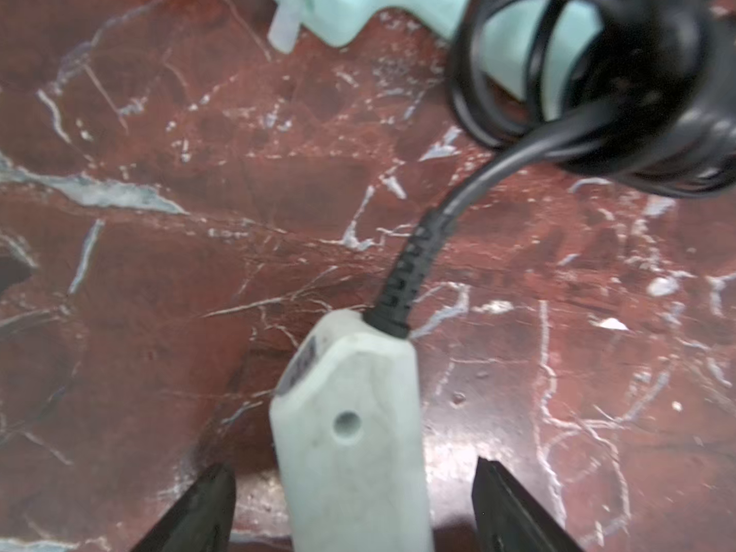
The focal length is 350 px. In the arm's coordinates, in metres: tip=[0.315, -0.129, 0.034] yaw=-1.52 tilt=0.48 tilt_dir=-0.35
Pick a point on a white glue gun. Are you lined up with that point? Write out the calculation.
White glue gun: at (358, 506)
Spot straight below the gripper: (354, 475)
Offset right in the image ≈ -0.003 m
Offset up in the image ≈ 0.005 m (measured parallel to the ground, though from here the point appears below the landing spot)
Image right, in the arm's axes = (cos(yaw), sin(yaw)) = (cos(-1.52), sin(-1.52)) = (0.051, -0.999)
Image up, in the arm's axes = (-sin(yaw), cos(yaw)) = (0.999, 0.051)
Move = offset right × image right + offset up × image up = -0.003 × (0.051, -0.999) + 0.005 × (0.999, 0.051) = (0.005, 0.003) m
New position = tip + move = (0.315, -0.129) + (0.005, 0.003) = (0.320, -0.126) m
Length of the move = √(0.005² + 0.003²) = 0.006 m
Lined up (within 0.02 m)? 0.006 < 0.02, so yes
